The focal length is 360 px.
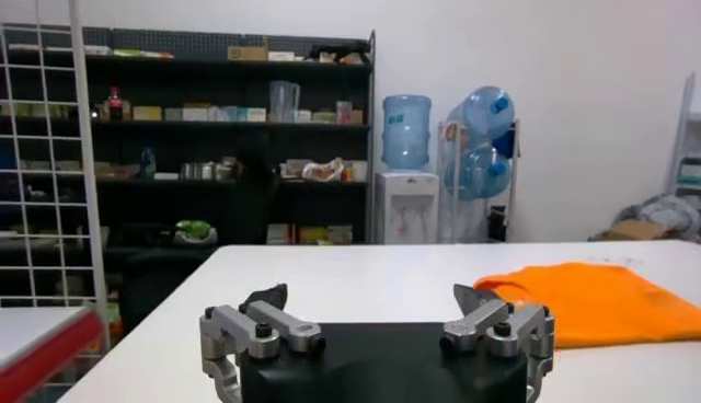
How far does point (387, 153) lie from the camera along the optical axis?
1994 mm

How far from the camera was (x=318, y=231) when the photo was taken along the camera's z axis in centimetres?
213.8

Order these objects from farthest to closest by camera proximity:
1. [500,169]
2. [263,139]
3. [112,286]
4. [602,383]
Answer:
[112,286] → [500,169] → [263,139] → [602,383]

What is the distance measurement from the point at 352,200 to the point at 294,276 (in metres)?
1.522

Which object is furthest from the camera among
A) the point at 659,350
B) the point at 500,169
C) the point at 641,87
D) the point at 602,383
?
the point at 641,87

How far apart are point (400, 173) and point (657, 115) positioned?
1863mm

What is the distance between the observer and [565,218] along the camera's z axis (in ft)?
7.948

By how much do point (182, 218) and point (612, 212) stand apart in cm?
280.4

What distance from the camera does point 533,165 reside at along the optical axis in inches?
92.10

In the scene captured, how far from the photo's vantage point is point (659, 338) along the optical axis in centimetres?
44.3

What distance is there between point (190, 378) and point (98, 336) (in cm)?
27.7

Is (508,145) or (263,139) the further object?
(508,145)

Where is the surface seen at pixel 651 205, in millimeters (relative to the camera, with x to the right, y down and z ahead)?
(1965, 12, 2342)

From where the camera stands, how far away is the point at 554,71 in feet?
7.347

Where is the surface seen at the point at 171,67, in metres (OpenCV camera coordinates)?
(-0.972, -0.730, 1.919)

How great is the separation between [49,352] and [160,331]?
0.482ft

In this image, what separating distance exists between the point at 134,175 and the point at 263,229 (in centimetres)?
94.7

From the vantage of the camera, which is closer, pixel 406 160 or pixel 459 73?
pixel 406 160

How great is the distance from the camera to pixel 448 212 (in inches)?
85.62

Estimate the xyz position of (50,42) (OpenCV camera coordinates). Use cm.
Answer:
(-164.8, -88.0, 195.0)

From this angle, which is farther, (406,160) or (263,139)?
(406,160)

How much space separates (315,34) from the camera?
2.076m

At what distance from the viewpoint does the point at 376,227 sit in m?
2.065
